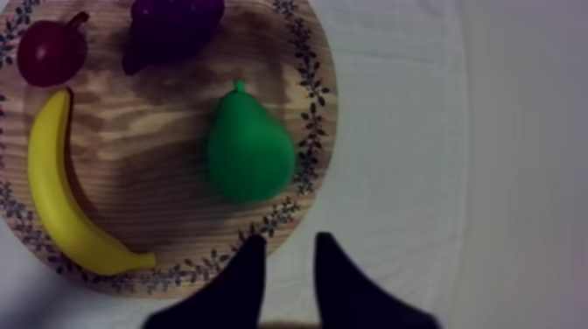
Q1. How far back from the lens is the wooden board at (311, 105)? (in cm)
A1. 28.0 cm

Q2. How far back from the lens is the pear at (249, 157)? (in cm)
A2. 21.8 cm

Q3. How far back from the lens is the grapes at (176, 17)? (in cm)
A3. 19.4 cm

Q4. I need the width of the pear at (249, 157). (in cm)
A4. 6.9 cm

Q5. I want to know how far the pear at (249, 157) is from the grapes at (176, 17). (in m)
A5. 0.105 m

